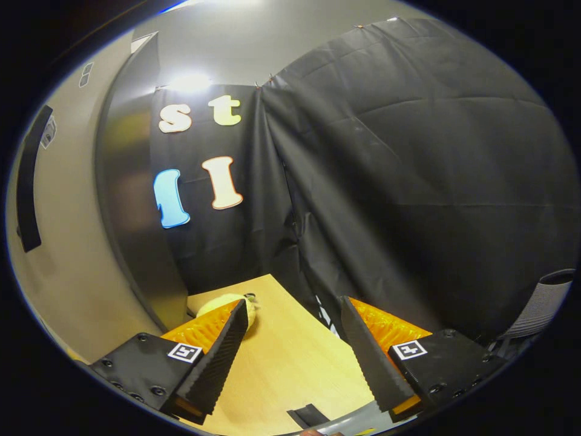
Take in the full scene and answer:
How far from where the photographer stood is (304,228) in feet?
3.316

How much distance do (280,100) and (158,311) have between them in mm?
1215

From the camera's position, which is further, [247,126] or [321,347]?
[247,126]

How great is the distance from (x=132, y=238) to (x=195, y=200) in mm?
623

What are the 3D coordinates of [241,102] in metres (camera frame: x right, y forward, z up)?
(-0.331, 1.049, 0.875)

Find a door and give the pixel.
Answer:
(129,206)

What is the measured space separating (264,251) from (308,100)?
3.068ft

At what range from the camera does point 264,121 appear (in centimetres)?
108.7

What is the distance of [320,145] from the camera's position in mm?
777

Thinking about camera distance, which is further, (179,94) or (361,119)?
(179,94)

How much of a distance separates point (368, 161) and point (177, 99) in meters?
1.065

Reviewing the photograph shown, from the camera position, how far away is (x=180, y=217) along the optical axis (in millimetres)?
775

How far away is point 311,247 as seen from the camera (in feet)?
3.180

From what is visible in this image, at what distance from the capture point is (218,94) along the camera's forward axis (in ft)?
3.083

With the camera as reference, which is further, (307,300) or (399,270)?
(307,300)

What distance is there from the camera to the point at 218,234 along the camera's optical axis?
931mm

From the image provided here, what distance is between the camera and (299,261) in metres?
1.037

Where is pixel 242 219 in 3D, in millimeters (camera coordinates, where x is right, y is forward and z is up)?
(-259, 1032, -9)

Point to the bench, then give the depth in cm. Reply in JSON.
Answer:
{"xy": [280, 357], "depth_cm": 36.9}
